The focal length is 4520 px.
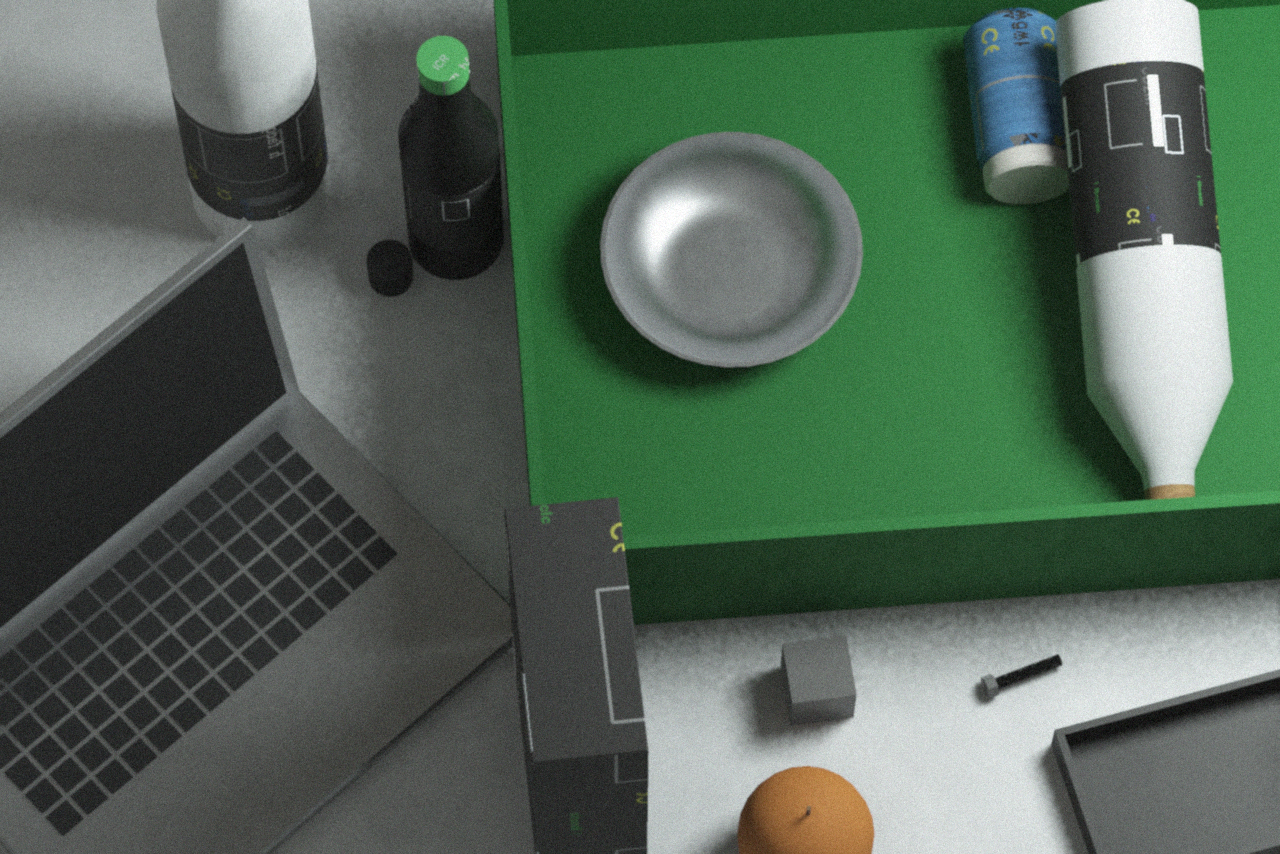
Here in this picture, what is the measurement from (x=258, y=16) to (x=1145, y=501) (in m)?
0.58

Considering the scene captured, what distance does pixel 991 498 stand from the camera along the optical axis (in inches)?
108.22

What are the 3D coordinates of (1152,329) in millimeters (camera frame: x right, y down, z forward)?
(306, -58, 2695)

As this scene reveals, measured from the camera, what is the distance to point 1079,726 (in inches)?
104.97

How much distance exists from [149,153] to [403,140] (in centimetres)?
23.2

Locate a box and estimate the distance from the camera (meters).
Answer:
[577, 678], 2.469 meters

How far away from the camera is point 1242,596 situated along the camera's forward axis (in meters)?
2.73

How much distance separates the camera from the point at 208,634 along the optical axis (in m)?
2.70

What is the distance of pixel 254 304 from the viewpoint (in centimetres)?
265.8

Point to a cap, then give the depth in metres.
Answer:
[390,268], 2.788 metres

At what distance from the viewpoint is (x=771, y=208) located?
2822 mm

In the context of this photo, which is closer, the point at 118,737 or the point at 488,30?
the point at 118,737

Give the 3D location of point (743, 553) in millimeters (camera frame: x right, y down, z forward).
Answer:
(60, 74, 2628)

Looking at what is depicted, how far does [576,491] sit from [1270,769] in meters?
0.45

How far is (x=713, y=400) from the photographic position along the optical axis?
2775 mm

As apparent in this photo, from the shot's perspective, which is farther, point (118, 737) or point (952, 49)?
point (952, 49)

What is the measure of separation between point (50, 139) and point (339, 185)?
18.6 centimetres

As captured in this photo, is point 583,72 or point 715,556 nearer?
point 715,556

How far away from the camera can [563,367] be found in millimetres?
2784
